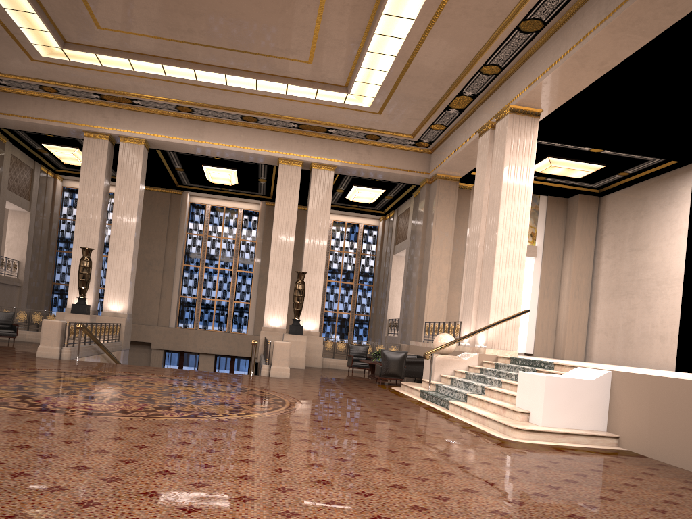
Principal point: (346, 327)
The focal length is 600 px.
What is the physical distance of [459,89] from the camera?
1432 cm

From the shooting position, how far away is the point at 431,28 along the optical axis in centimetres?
1180

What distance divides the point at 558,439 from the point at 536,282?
1315 centimetres

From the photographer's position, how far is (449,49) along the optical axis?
12.6 meters

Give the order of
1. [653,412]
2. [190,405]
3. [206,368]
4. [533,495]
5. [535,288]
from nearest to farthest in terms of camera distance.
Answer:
1. [533,495]
2. [653,412]
3. [190,405]
4. [535,288]
5. [206,368]

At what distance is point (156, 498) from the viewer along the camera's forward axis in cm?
361

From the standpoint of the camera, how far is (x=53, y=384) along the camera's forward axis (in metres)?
8.50

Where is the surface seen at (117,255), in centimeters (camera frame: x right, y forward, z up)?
(-681, 1779, 217)

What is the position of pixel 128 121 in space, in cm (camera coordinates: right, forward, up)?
(-644, 1766, 611)

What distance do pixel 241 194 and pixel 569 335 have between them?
1403 centimetres

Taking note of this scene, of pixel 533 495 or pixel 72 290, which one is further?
pixel 72 290

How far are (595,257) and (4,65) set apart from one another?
59.5ft

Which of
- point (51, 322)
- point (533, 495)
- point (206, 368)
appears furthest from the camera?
point (206, 368)

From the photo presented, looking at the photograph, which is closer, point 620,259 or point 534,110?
point 534,110

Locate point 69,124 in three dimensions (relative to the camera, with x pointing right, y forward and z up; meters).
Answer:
(-8.10, 17.42, 5.94)

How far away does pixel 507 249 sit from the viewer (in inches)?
505

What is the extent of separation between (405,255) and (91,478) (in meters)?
18.6

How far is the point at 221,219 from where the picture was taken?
83.5 ft

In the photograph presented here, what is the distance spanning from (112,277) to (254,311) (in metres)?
8.00

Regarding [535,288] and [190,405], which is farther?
[535,288]

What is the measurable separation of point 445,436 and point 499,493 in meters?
2.59

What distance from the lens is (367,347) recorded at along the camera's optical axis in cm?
1796

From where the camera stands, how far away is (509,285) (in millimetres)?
12839
